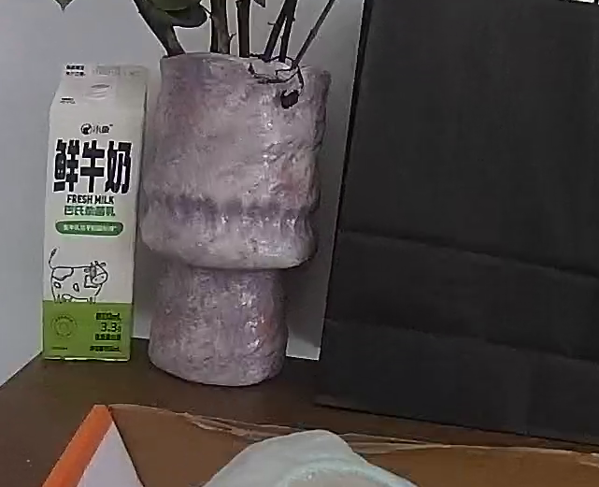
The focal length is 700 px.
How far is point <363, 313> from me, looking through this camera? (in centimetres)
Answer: Around 49.3 centimetres
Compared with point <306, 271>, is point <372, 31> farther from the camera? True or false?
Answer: False
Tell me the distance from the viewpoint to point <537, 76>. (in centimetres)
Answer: Around 46.9 centimetres
